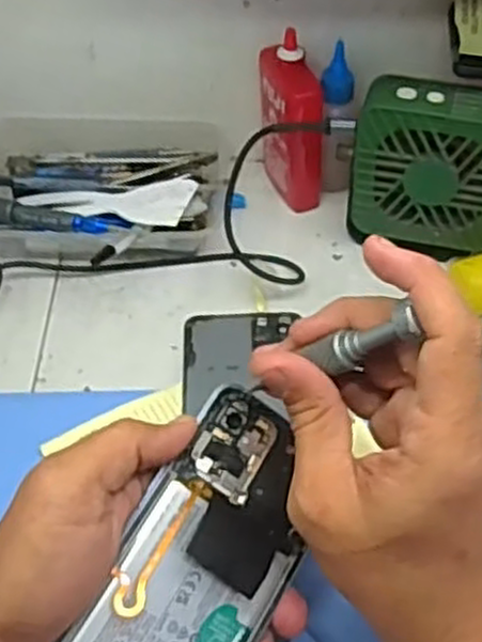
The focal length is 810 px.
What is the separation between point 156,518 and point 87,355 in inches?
6.93

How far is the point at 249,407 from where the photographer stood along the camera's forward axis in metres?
0.367

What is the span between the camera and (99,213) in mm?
526

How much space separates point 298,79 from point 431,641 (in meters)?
0.345

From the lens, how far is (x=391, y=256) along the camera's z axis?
0.284 m

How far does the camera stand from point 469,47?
1.538ft

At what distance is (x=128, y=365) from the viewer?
0.491m

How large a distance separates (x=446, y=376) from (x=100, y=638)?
171 millimetres

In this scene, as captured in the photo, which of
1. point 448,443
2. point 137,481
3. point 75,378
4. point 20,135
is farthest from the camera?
point 20,135

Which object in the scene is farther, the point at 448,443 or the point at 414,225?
the point at 414,225

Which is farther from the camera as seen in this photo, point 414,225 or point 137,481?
point 414,225

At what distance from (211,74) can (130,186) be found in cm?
9.5

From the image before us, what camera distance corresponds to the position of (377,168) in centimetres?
49.6

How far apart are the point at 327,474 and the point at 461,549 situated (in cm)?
5.5

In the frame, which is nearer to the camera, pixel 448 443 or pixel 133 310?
pixel 448 443

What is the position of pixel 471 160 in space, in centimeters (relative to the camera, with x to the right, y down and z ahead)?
(13.7, -9.5, 47.2)

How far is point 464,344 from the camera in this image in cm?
27.1

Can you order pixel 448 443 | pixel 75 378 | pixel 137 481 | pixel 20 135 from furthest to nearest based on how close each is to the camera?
pixel 20 135, pixel 75 378, pixel 137 481, pixel 448 443

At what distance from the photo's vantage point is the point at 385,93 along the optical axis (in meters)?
0.475

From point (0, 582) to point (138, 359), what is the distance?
0.675ft

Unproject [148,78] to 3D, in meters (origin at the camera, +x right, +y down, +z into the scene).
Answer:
(-0.061, -0.164, 0.563)

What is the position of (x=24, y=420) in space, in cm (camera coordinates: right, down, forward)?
(-11.8, 5.5, 46.4)

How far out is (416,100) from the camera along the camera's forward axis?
0.469 m
